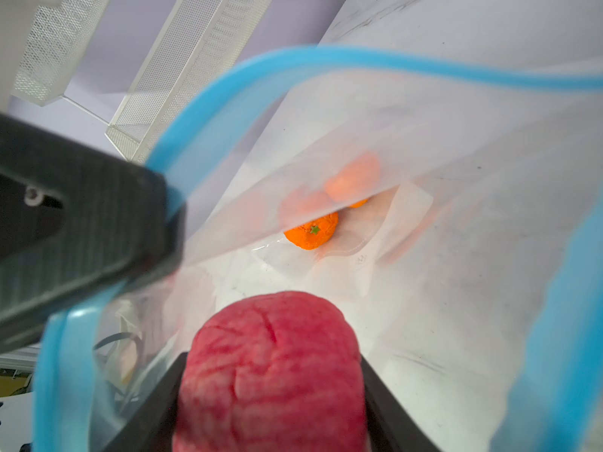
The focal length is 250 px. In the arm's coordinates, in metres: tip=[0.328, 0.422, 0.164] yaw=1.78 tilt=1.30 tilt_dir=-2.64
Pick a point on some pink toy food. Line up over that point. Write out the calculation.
Pink toy food: at (274, 394)
Where the gripper would land: (264, 363)
Offset right in the picture ≈ 0.024 m
Offset up in the picture ≈ -0.013 m
Picture right, in the arm's axes = (cos(yaw), sin(yaw)) = (cos(1.78), sin(1.78)) = (-0.208, 0.978)
Picture up, in the arm's axes = (-sin(yaw), cos(yaw)) = (-0.978, -0.208)
Move = offset right × picture right + offset up × picture up = 0.024 × (-0.208, 0.978) + (-0.013) × (-0.978, -0.208) = (0.008, 0.026) m
Target = tip + move = (0.328, 0.422) + (0.008, 0.026) = (0.336, 0.448) m
Length of the move = √(0.008² + 0.026²) = 0.027 m
Lined up already (within 0.02 m)? 0.027 ≥ 0.02, so no
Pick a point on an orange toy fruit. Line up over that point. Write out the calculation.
Orange toy fruit: at (313, 232)
Where the gripper would land: (264, 363)
Offset right in the picture ≈ -0.041 m (as if seen from straight overhead; perspective puts the point's pixel right of the landing spot)
Offset up in the picture ≈ 0.142 m
Picture right, in the arm's axes = (cos(yaw), sin(yaw)) = (cos(1.78), sin(1.78)) = (-0.208, 0.978)
Picture up, in the arm's axes = (-sin(yaw), cos(yaw)) = (-0.978, -0.208)
Move = offset right × picture right + offset up × picture up = -0.041 × (-0.208, 0.978) + 0.142 × (-0.978, -0.208) = (-0.130, -0.070) m
Target = tip + move = (0.328, 0.422) + (-0.130, -0.070) = (0.198, 0.352) m
Length of the move = √((-0.130)² + (-0.070)²) = 0.148 m
Lined up already (within 0.02 m)? 0.148 ≥ 0.02, so no
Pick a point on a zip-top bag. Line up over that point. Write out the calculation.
Zip-top bag: at (477, 234)
Where the gripper would land: (264, 363)
Offset right in the picture ≈ 0.080 m
Offset up in the picture ≈ 0.086 m
Picture right, in the arm's axes = (cos(yaw), sin(yaw)) = (cos(1.78), sin(1.78)) = (-0.208, 0.978)
Picture up, in the arm's axes = (-sin(yaw), cos(yaw)) = (-0.978, -0.208)
Move = offset right × picture right + offset up × picture up = 0.080 × (-0.208, 0.978) + 0.086 × (-0.978, -0.208) = (-0.101, 0.060) m
Target = tip + move = (0.328, 0.422) + (-0.101, 0.060) = (0.227, 0.482) m
Length of the move = √((-0.101)² + 0.060²) = 0.117 m
Lined up already (within 0.02 m)? 0.117 ≥ 0.02, so no
